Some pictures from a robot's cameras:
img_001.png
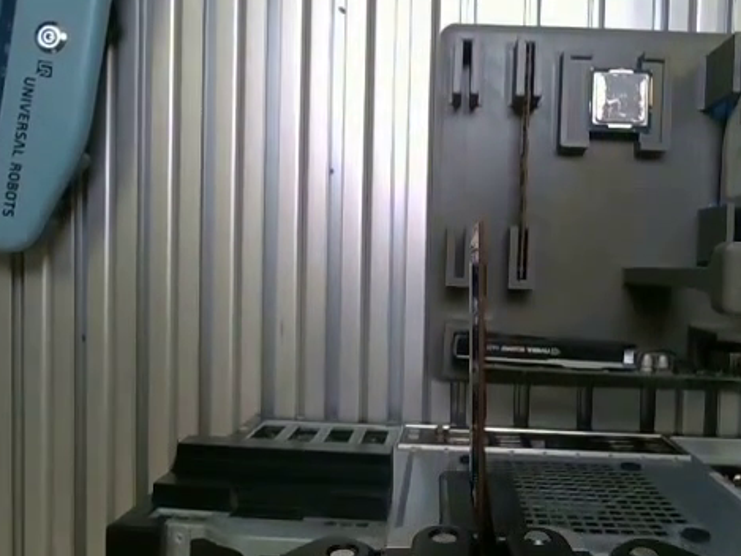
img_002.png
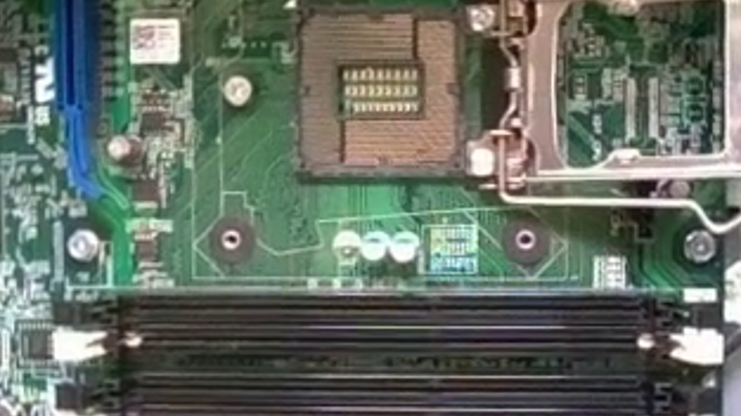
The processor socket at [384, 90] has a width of 40 mm.
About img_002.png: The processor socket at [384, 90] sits 236 mm from the camera.
